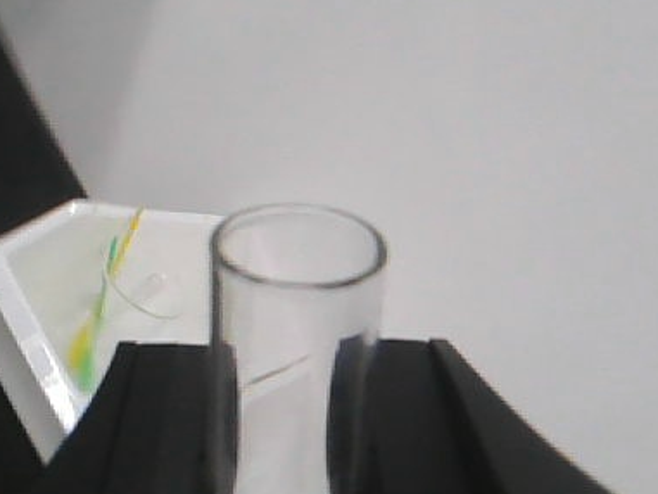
Q1. Estimate the camera's range to the spot at pixel (190,232).
[A] 29.9 inches [B] 19.5 inches
A1. [A] 29.9 inches

Q2. How far away from the viewer does the spot at pixel (513,394) sit?
[A] 17.0 inches [B] 25.8 inches
A2. [B] 25.8 inches

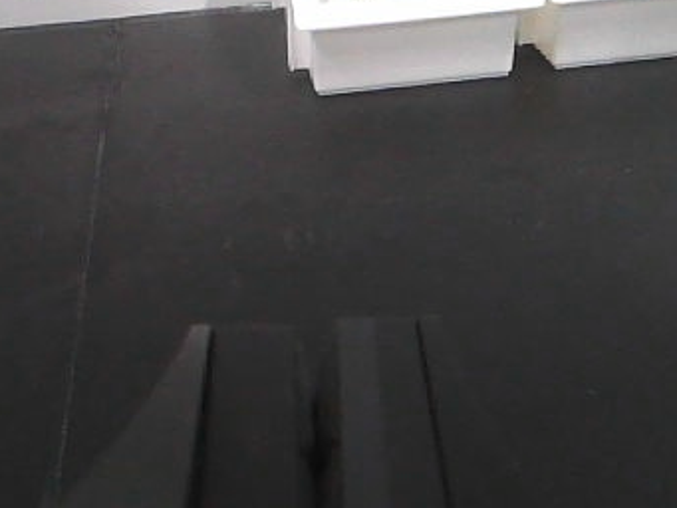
Q3. Estimate the camera's range to the spot at pixel (78,38).
[A] 29.8 inches [B] 98.0 inches [C] 65.9 inches [D] 44.3 inches
A3. [A] 29.8 inches

Q4. How far away from the viewer does the spot at pixel (76,413) sit?
[A] 15.3 inches [B] 28.5 inches
A4. [A] 15.3 inches

